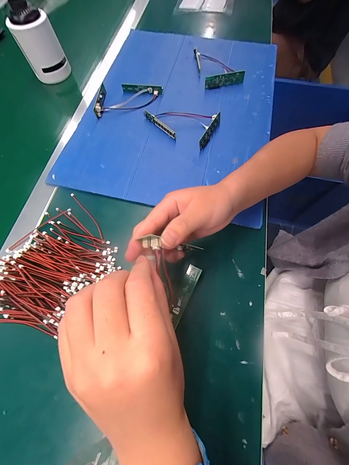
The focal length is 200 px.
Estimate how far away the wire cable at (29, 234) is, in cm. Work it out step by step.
Edges: (6, 252), (67, 209)
Real span ≈ 11.6 cm
Span in the image = sqrt((67 - 6)^2 + (252 - 209)^2) = 75 px
Distance from the camera = focal length * real span / span in the image = 200 * 11.6 / 75 = 30.9 cm
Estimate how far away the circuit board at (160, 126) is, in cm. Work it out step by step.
Edges: (143, 112), (175, 137)
Real span ≈ 7.6 cm
Span in the image = sqrt((175 - 143)^2 + (137 - 112)^2) = 41 px
Distance from the camera = focal length * real span / span in the image = 200 * 7.6 / 41 = 37.1 cm
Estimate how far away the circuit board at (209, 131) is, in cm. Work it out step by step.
Edges: (220, 113), (199, 149)
Real span ≈ 7.5 cm
Span in the image = sqrt((220 - 199)^2 + (149 - 113)^2) = 42 px
Distance from the camera = focal length * real span / span in the image = 200 * 7.5 / 42 = 35.7 cm
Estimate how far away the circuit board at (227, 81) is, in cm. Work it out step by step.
Edges: (204, 83), (244, 76)
Real span ≈ 8.3 cm
Span in the image = sqrt((244 - 204)^2 + (83 - 76)^2) = 41 px
Distance from the camera = focal length * real span / span in the image = 200 * 8.3 / 41 = 40.5 cm
